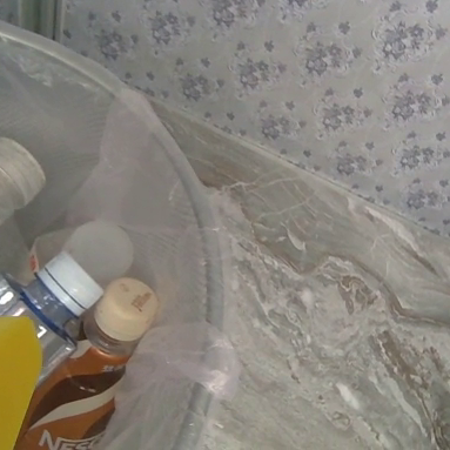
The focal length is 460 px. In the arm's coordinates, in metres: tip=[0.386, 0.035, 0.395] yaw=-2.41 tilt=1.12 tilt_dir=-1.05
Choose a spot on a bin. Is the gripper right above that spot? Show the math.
Bin: at (173, 193)
Spot straight below the gripper: (149, 424)
Error right in the picture ≈ -0.007 m, after correcting for the viewing angle (in raw pixels, the point is right of the landing spot)
Error up in the picture ≈ 0.097 m
Picture right, in the arm's axes = (cos(yaw), sin(yaw)) = (cos(-2.41), sin(-2.41)) = (-0.744, -0.668)
Picture up, in the arm's axes = (-sin(yaw), cos(yaw)) = (0.668, -0.744)
Move = error right * picture right + error up * picture up = -0.007 * (-0.744, -0.668) + 0.097 * (0.668, -0.744) = (0.070, -0.067) m
New position = tip + move = (0.386, 0.035) + (0.070, -0.067) = (0.456, -0.032) m
Length of the move = sqrt(0.070^2 + (-0.067)^2) = 0.097 m
Lined up (within 0.02 m)? 0.097 >= 0.02, so no
